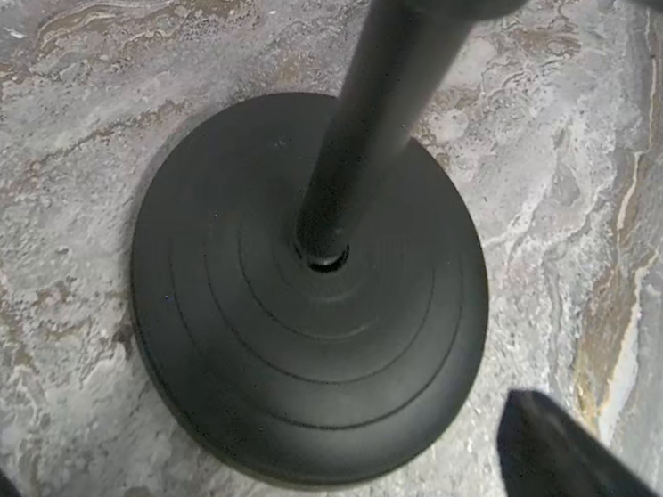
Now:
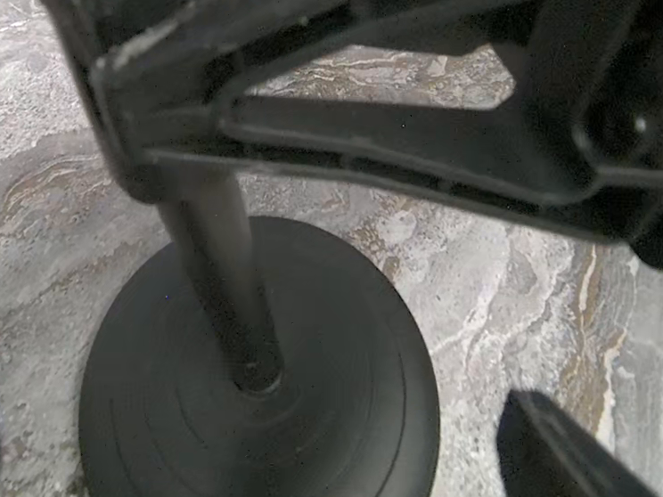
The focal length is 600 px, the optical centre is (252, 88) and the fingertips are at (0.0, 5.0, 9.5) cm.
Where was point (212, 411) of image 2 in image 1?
[275, 280]
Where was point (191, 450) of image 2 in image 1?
[251, 314]
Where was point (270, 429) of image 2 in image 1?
[333, 305]
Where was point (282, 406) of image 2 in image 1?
[345, 285]
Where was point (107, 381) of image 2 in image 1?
[161, 238]
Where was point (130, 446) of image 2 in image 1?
[188, 304]
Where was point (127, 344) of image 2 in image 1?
[184, 204]
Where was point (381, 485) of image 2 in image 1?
[433, 375]
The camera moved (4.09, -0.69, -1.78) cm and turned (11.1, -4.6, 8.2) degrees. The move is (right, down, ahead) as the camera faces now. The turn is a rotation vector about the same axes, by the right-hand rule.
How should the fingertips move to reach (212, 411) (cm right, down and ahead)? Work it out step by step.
Match in image 1: (275, 280)
Lens distortion: small
Corrected for the turn = (275, 280) rotated by (-11.1, 4.6, -8.2) degrees = (366, 411)
Shift in x = 366 − 212 = 154 px
Pixels from centre = 366 − 252 = 114 px
Depth = (focal length × move right − pixels from centre × move ahead) ÷ shift = (600 × 4.09 − 114 × (-1.78)) ÷ 154 = (2454 − (-202.92)) ÷ 154 = 2656.92 ÷ 154 = 17.3 cm
Right of the camera ≈ -1.1 cm
Down from the camera ≈ 8.8 cm
Offset = (right, down, depth) − fingertips = (-1.1, 8.8, 17.3) − (0.0, 5.0, 9.5) = (-1.1, 3.8, 7.8) cm
Between the fingers? no
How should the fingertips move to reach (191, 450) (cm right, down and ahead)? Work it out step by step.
Match in image 1: (251, 314)
Lens distortion: small
Corrected for the turn = (251, 314) rotated by (-11.1, 4.6, -8.2) degrees = (346, 454)
Shift in x = 346 − 191 = 155 px
Pixels from centre = 346 − 252 = 94 px
Depth = (focal length × move right − pixels from centre × move ahead) ÷ shift = (600 × 4.09 − 94 × (-1.78)) ÷ 155 = (2454 − (-167.32)) ÷ 155 = 2621.32 ÷ 155 = 16.9 cm
Right of the camera ≈ -1.7 cm
Down from the camera ≈ 9.6 cm
Offset = (right, down, depth) − fingertips = (-1.7, 9.6, 16.9) − (0.0, 5.0, 9.5) = (-1.7, 4.6, 7.4) cm
Between the fingers? no
